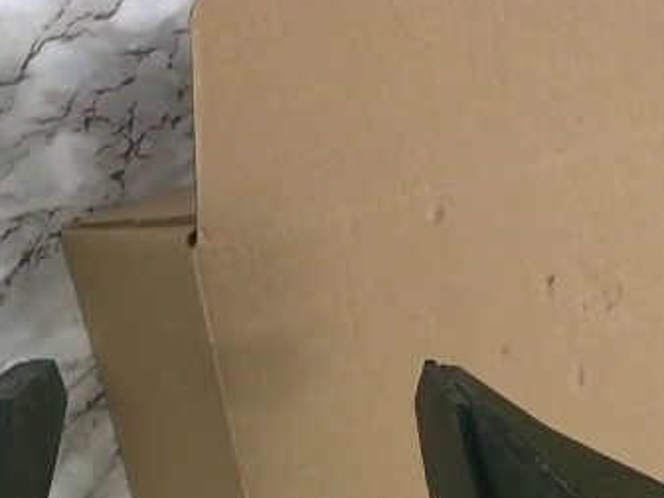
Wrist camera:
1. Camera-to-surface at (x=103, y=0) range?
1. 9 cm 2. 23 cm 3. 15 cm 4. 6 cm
2
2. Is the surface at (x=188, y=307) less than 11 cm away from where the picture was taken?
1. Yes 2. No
2
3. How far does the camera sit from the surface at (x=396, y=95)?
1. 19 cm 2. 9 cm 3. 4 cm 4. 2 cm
1
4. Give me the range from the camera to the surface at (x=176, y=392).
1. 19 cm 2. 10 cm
1
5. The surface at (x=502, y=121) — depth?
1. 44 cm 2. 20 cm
2
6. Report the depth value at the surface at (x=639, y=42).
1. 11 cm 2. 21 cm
2
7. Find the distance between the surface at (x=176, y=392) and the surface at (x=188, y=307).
3 cm.
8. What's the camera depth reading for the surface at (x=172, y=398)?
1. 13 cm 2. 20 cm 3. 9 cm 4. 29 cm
2
